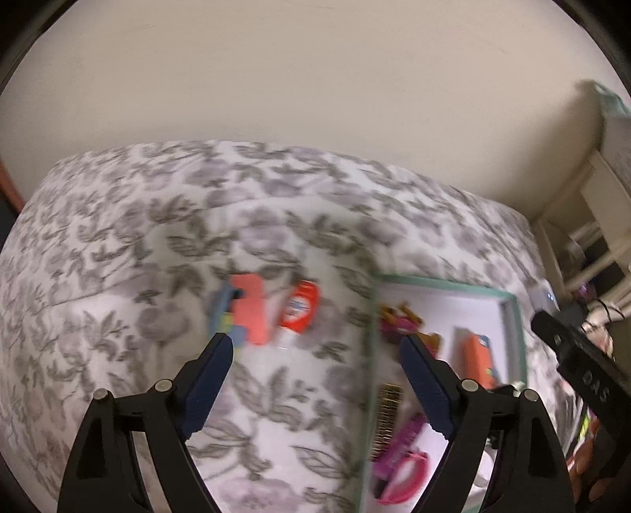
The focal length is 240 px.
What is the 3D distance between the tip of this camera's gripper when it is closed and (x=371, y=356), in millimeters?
107

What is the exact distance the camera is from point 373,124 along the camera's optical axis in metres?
0.347

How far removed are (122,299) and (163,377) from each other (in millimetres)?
109

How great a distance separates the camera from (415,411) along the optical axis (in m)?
0.206

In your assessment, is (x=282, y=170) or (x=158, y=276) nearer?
(x=158, y=276)

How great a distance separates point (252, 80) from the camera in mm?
293

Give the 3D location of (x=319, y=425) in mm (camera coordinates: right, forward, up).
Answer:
(5, 196, -145)

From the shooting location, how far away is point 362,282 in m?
0.271

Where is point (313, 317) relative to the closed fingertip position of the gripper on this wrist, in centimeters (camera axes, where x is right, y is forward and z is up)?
(-0.1, 11.5, -1.3)

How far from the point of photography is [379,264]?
11.20 inches

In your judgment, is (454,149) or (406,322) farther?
(454,149)

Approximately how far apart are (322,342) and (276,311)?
0.056 m

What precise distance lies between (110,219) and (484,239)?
61.1 centimetres

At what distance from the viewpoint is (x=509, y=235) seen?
36.1cm

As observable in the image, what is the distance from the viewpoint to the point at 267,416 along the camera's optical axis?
19.4 cm

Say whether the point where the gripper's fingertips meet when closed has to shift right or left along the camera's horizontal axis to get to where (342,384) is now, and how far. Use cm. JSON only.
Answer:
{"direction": "right", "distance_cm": 2.8}

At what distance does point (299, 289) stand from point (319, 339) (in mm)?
54

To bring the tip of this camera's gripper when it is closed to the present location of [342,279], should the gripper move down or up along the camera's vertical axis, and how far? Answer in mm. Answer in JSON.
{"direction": "up", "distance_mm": 25}

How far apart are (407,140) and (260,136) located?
261mm

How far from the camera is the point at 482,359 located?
8.21 inches

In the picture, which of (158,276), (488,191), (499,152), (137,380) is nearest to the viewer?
(137,380)

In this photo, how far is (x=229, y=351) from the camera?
102 mm

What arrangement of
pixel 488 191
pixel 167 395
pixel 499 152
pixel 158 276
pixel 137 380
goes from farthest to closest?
pixel 488 191
pixel 499 152
pixel 158 276
pixel 137 380
pixel 167 395

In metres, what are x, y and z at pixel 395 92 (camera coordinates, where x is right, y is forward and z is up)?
(0.128, 0.291, 0.283)

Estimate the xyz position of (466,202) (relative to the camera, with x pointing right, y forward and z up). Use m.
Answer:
(0.284, 0.375, 0.128)

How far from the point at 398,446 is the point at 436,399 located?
0.504ft
